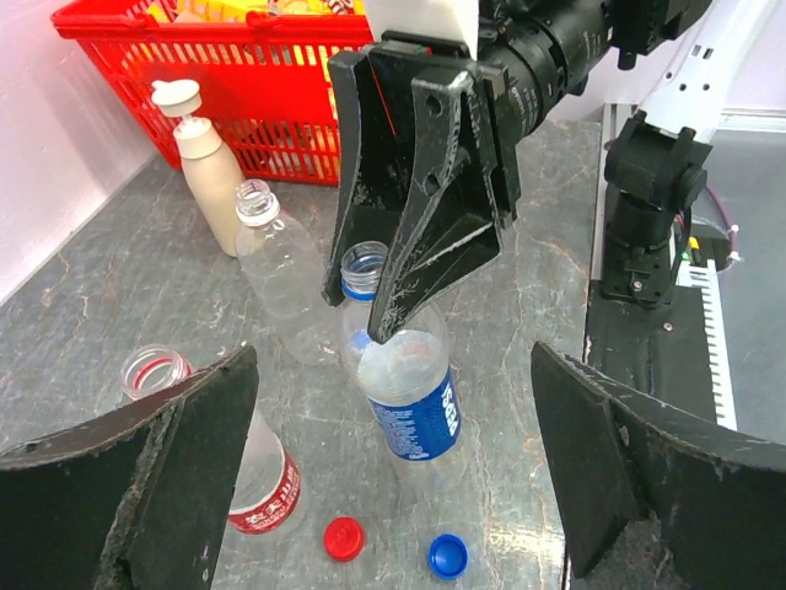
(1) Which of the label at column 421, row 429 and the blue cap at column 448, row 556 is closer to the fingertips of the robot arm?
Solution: It's the label.
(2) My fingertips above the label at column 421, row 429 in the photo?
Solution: Yes.
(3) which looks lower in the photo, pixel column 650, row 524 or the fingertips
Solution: In the photo, pixel column 650, row 524 appears lower than the fingertips.
